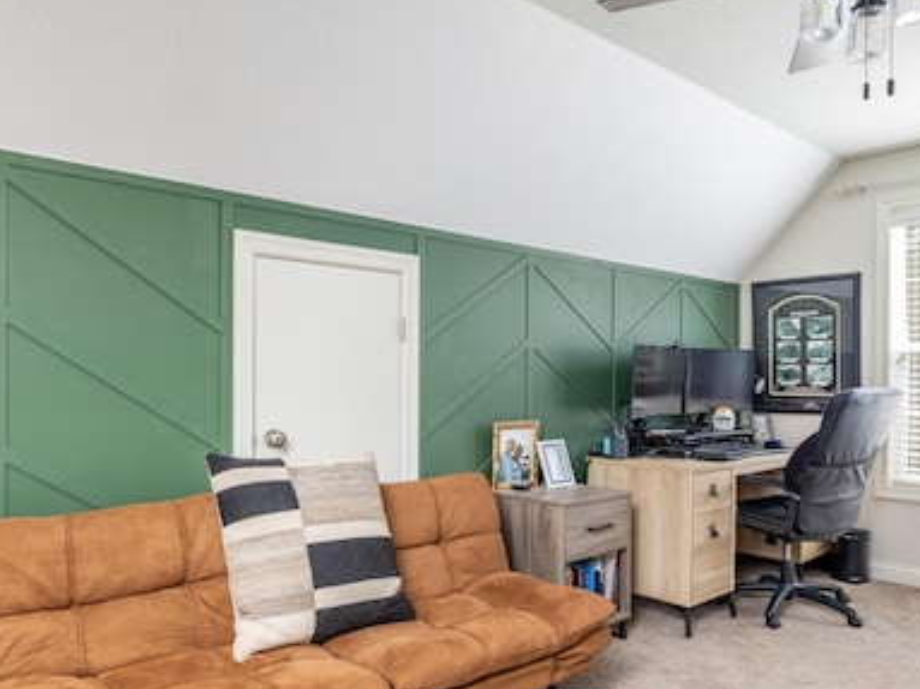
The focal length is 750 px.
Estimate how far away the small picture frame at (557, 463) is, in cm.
365.8
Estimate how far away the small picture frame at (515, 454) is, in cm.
357.0
